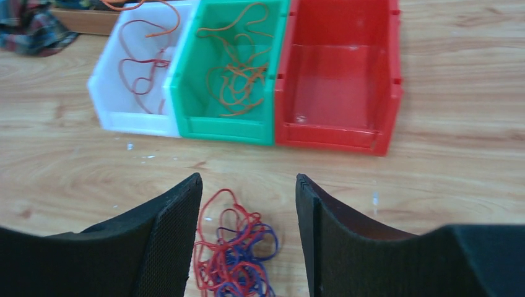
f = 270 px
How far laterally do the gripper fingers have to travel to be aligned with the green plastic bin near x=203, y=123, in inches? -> left by 2.5 in
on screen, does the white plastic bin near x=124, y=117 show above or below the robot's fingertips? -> above
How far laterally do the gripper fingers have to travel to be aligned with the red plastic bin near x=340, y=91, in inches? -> right by 4.3 in
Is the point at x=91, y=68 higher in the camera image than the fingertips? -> yes
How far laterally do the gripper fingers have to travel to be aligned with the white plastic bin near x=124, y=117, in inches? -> left by 6.8 in
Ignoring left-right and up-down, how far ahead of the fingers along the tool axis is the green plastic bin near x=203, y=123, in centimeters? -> 14.6 cm
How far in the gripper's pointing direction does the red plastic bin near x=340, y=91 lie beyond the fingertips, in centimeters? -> 19.7 cm
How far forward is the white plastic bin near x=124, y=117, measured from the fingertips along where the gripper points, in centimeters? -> 17.3 cm
